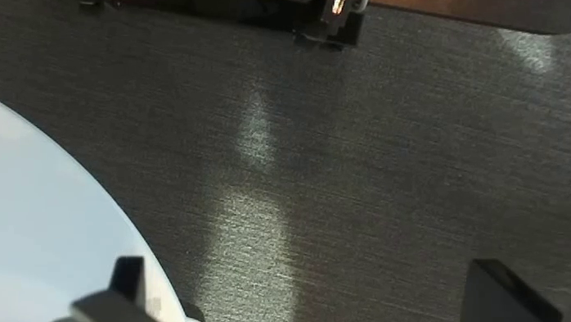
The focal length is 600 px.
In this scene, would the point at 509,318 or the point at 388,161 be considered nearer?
the point at 509,318

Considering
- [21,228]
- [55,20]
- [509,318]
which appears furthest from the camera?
[55,20]

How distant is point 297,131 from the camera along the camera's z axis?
137.3 centimetres

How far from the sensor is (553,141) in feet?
4.68

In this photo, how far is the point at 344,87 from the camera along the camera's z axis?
137.5 cm

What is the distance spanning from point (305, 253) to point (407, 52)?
49.7 centimetres

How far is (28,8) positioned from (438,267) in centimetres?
110.1

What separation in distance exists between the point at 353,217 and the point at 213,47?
49.7 cm

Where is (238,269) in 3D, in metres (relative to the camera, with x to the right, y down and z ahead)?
(-0.110, 0.254, 1.388)

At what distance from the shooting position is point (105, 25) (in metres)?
1.32

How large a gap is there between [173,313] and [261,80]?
803mm

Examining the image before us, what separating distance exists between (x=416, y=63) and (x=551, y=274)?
1.882 ft

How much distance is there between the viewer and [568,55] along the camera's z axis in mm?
1411

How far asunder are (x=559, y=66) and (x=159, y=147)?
885 millimetres

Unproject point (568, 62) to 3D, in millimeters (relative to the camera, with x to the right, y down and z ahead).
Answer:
(595, -207, 1412)

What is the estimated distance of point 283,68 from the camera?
136.0 centimetres

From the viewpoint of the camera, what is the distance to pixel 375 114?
138.6 centimetres

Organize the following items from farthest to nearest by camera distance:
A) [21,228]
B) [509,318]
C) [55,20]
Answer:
[55,20] → [21,228] → [509,318]

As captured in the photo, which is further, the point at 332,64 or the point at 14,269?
the point at 332,64

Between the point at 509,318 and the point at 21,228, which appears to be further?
the point at 21,228

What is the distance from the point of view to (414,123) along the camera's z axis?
1.40m

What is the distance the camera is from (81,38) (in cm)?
131.4

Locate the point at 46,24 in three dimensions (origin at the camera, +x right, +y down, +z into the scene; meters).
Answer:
(-0.537, -0.309, 1.305)
